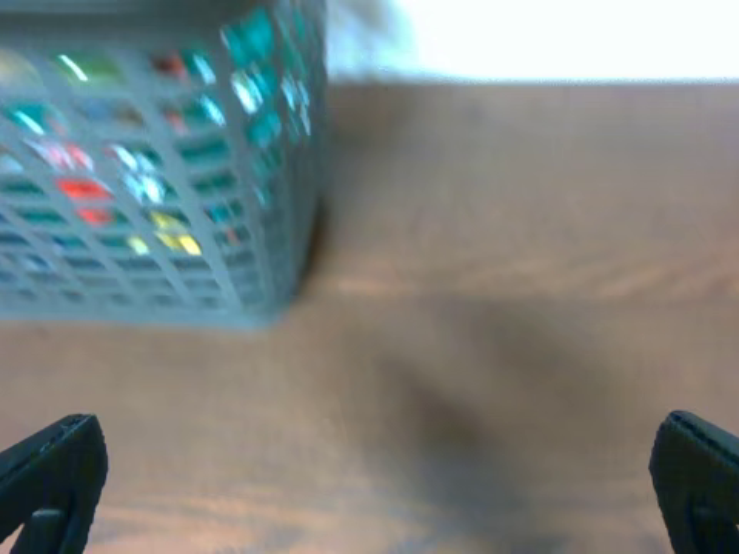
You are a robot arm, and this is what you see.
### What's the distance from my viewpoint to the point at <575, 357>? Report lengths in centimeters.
38.0 cm

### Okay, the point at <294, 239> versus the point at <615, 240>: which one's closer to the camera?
the point at <294, 239>

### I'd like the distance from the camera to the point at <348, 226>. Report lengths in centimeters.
48.1 cm

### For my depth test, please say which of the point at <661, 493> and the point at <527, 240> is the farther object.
the point at <527, 240>

